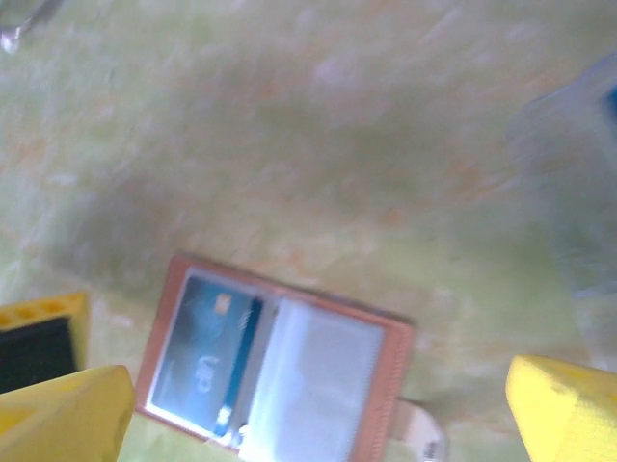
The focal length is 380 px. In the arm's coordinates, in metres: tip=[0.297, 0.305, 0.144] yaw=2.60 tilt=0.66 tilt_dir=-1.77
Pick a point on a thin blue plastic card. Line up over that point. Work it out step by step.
Thin blue plastic card: pixel (207, 356)
Going straight down, the gripper lands at: (374, 332)
Gap right in the picture: about -0.103 m
Gap up in the picture: about -0.014 m
Picture right, in the arm's axes = (cos(yaw), sin(yaw)) = (cos(2.60), sin(2.60)) = (-0.857, 0.516)
Picture up, in the arm's axes = (-sin(yaw), cos(yaw)) = (-0.516, -0.857)
Move = gap right * picture right + gap up * picture up = -0.103 * (-0.857, 0.516) + (-0.014) * (-0.516, -0.857) = (0.095, -0.041) m
Goal = tip + move = (0.297, 0.305) + (0.095, -0.041) = (0.392, 0.264) m
Length of the move = sqrt(0.095^2 + (-0.041)^2) = 0.103 m
Lined up before moving (within 0.02 m)? 0.103 >= 0.02, so no
